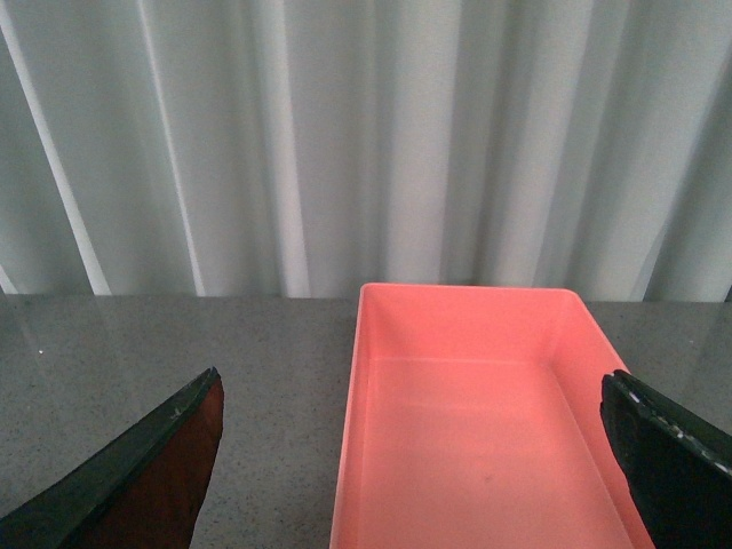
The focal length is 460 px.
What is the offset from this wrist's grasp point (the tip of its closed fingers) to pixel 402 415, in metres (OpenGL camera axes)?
(0.030, -0.121, -0.379)

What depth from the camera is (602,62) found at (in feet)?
1.758

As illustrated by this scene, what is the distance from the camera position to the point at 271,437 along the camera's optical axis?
1.503 feet

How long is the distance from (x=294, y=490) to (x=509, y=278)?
16.87 inches

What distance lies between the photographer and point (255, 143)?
2.011 feet

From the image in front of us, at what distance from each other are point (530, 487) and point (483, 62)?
18.45 inches

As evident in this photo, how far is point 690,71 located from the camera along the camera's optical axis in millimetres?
521

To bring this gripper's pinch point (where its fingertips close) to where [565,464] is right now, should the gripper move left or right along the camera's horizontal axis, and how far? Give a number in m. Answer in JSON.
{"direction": "right", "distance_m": 0.180}

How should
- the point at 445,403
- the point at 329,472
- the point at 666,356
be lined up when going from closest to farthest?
the point at 329,472, the point at 445,403, the point at 666,356

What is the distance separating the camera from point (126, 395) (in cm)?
51.1

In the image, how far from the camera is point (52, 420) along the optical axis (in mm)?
478

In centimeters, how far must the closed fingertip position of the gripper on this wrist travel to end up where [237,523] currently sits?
35.3

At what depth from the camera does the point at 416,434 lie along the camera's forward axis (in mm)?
458

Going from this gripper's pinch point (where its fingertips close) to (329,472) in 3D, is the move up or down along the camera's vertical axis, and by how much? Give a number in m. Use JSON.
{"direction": "down", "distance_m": 0.157}

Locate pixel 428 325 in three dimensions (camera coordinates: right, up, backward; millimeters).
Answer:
(73, -54, -540)

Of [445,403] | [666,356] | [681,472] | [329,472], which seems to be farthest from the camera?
[666,356]

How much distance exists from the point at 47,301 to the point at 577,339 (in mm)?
734

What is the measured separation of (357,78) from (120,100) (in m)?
0.305

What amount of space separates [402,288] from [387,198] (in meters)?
0.167

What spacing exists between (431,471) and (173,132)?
493 mm

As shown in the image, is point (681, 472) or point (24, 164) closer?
point (681, 472)

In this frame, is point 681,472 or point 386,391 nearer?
point 681,472

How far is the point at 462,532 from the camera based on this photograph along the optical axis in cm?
37.0

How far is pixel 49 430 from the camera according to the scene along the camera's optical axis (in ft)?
1.528

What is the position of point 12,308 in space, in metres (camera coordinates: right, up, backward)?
(-0.522, -0.042, -0.665)

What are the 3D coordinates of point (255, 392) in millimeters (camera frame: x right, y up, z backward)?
(-125, -128, -514)

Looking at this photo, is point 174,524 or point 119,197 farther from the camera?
point 119,197
